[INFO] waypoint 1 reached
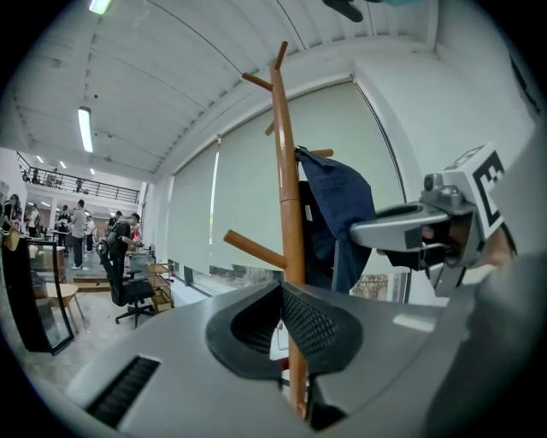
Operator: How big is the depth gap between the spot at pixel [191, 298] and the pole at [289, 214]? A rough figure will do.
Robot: Roughly 49 in.
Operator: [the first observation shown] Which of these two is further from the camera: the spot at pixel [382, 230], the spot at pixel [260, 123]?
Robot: The spot at pixel [260, 123], I'd say.
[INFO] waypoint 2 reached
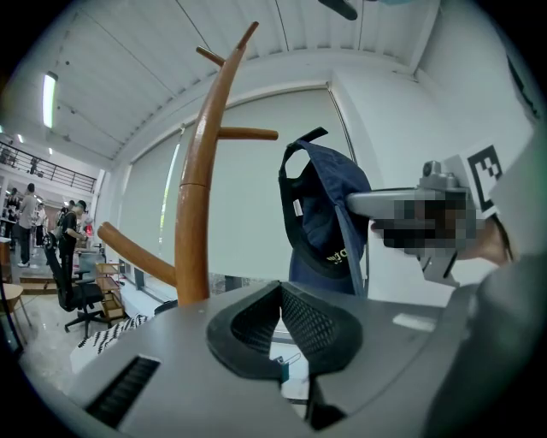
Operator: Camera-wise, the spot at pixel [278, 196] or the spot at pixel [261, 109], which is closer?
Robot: The spot at pixel [278, 196] is in front.
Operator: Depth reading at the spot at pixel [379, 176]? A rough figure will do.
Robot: The spot at pixel [379, 176] sits about 20 in away.
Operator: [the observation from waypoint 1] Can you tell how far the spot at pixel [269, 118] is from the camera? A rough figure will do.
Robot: About 46 in.
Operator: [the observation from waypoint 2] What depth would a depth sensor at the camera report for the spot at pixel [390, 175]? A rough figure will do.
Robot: Its depth is about 19 in.
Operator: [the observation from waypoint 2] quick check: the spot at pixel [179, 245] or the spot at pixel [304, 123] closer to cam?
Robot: The spot at pixel [179, 245] is nearer.
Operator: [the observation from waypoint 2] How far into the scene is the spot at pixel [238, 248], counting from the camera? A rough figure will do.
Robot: 33 in, roughly.
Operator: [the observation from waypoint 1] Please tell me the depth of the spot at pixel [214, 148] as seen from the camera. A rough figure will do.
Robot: 63 in.
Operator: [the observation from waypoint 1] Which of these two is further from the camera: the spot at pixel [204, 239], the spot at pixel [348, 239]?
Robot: The spot at pixel [204, 239], it's more distant.
